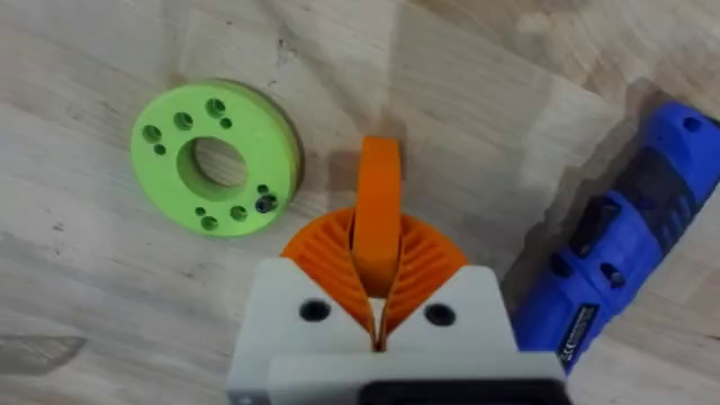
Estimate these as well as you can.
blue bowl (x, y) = No blue bowl in view
the point at (329,78) camera depth (inches) = 9
dist the point at (572,33) to the point at (700,245) (inches) = 6
small dark screw pixel = (267,203)
